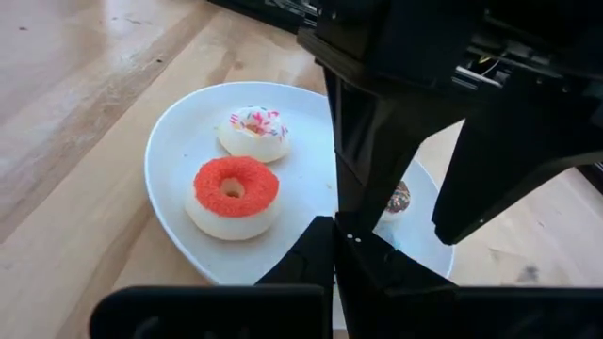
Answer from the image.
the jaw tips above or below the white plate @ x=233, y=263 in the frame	above
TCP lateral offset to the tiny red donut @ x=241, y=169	left: 5 centimetres
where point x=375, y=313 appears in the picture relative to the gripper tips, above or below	below
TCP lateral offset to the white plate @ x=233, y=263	left: 4 centimetres
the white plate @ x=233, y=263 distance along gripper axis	2 centimetres
